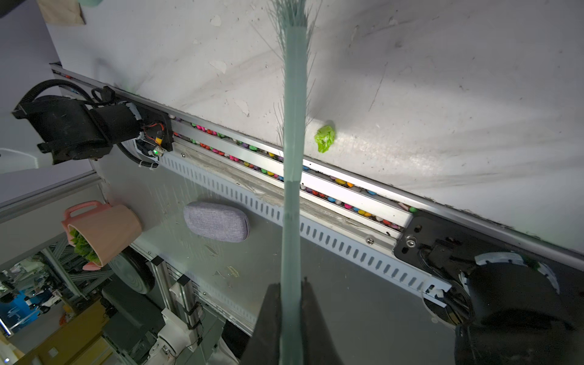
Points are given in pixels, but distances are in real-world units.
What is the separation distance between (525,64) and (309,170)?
8.38 inches

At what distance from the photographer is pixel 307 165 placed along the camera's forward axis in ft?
0.920

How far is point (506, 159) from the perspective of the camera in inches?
7.11

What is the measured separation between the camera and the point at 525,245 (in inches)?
7.86

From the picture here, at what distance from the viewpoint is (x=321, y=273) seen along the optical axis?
0.352 meters

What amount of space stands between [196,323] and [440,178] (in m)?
0.928

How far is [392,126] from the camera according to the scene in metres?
0.211

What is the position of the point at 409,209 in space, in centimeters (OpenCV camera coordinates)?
(13.9, 3.5, 23.6)

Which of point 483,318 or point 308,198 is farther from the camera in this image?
point 308,198

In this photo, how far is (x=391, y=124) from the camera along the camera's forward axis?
0.692ft

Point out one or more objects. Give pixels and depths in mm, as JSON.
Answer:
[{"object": "yellow-green wad", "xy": [325, 137], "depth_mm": 235}]

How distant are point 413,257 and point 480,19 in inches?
8.99

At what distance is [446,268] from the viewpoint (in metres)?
0.205

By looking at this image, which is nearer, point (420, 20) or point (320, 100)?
point (420, 20)

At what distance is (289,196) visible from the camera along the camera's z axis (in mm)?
95

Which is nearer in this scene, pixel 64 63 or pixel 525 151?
pixel 525 151

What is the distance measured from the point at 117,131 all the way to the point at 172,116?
93 millimetres

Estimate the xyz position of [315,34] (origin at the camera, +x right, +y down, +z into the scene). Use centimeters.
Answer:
(2.8, -13.6, 20.9)
